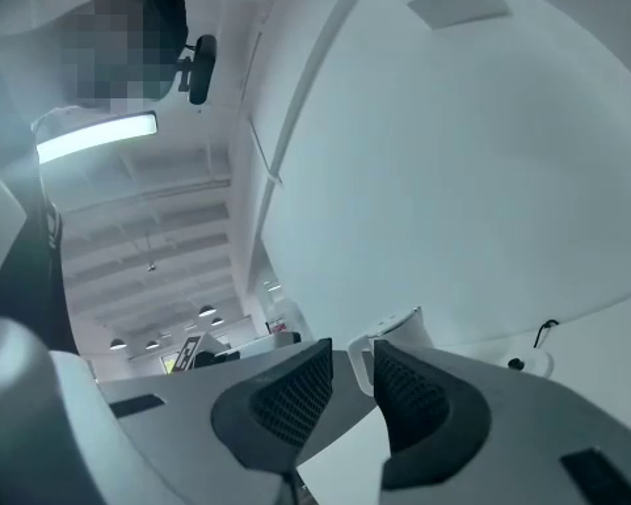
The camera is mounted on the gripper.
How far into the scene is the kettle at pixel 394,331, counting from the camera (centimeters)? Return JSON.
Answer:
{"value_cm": 38.1}
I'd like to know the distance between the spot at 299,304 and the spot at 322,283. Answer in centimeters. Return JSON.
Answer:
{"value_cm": 59.2}
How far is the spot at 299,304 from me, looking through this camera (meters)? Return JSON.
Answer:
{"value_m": 1.758}
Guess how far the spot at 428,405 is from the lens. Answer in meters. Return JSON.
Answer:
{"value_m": 0.057}
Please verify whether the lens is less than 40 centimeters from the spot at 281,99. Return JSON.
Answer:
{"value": false}
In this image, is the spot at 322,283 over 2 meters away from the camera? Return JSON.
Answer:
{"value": false}
